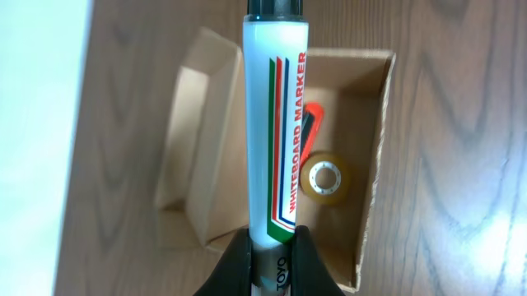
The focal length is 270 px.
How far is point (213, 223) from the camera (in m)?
0.252
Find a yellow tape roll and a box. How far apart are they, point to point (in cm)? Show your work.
Yellow tape roll: pixel (328, 196), depth ≈ 30.2 cm
Box: pixel (348, 73), depth ≈ 25.7 cm
Offset across the image ≈ 12.6 cm
Depth offset = 30.2 − 25.7 = 4.5 cm
Distance = √(offset across the image² + depth offset²) = √(12.6² + 4.5²) = 13.4 cm
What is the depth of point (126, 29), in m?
0.440
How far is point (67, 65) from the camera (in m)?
0.447
